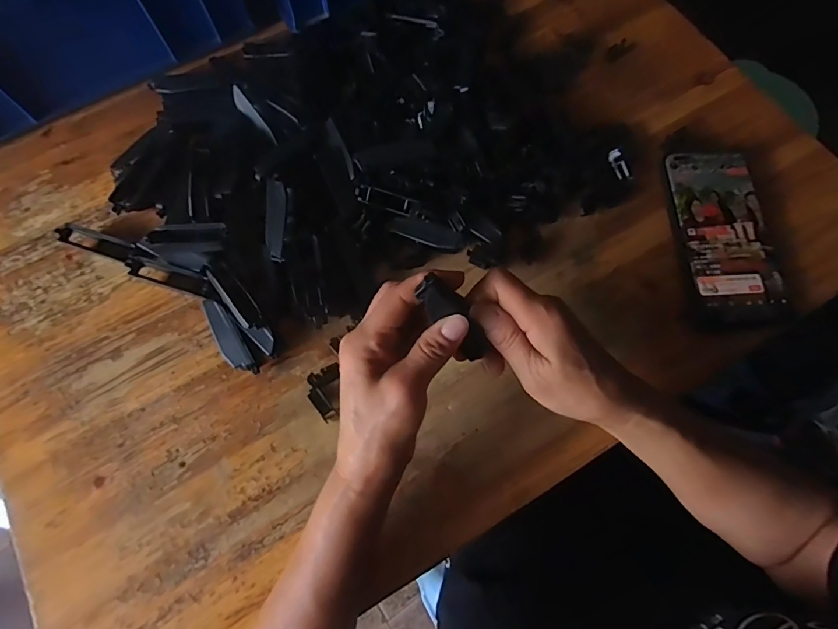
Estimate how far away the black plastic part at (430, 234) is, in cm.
37.8
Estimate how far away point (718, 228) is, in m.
0.37
